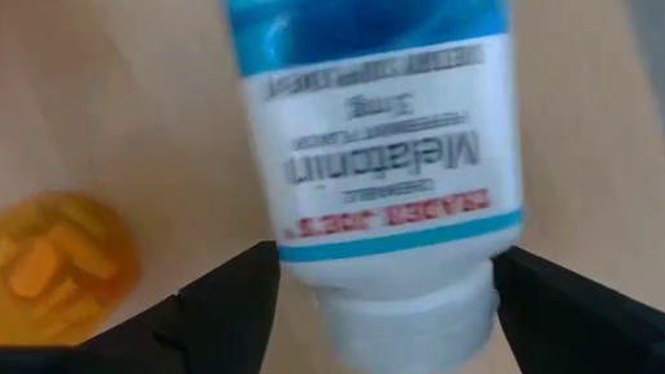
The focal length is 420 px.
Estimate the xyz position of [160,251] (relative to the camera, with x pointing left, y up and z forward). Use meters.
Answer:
(0.050, -0.019, 0.123)

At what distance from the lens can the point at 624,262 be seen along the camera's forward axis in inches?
4.69

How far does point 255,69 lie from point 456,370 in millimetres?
110

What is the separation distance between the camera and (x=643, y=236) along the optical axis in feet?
0.38

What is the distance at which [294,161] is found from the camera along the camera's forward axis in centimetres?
7.5

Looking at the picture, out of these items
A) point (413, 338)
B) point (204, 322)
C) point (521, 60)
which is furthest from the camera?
point (521, 60)

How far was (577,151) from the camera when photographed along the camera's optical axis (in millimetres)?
112

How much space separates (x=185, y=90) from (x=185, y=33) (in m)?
0.01

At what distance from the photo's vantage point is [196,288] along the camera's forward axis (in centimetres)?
7.7

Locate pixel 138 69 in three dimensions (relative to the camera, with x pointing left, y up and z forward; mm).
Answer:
(51, 31, 111)

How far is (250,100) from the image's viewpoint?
7.6cm

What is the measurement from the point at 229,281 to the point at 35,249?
6.8 cm

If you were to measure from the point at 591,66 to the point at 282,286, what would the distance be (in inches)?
4.08

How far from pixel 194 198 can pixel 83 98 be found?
0.127 feet

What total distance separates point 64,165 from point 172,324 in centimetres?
7.9

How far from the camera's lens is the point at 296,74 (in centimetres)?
7.1

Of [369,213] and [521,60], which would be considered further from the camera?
[521,60]

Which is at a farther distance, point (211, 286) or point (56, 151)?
point (56, 151)

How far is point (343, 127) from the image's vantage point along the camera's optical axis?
0.07 meters

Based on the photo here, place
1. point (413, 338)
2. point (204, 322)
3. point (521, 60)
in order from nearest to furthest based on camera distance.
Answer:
point (204, 322), point (413, 338), point (521, 60)

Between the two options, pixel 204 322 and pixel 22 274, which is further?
pixel 22 274

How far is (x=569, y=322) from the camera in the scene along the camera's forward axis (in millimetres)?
72

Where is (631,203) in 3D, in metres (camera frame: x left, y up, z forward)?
(-0.085, -0.005, 0.114)
